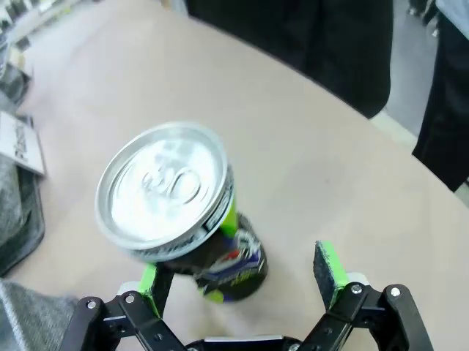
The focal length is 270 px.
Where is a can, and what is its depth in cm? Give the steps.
Location: (165, 206)
Endpoints: (116, 244), (235, 198)
Apparent span = √((235 − 116)² + (244 − 198)²) = 128 px
True span ≈ 4.7 cm
Depth = focal length × true span ÷ apparent span = 270 × 4.7 ÷ 128 = 9.9 cm
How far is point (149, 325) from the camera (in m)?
0.077
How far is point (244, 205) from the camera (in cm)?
23.0
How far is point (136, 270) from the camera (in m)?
0.208
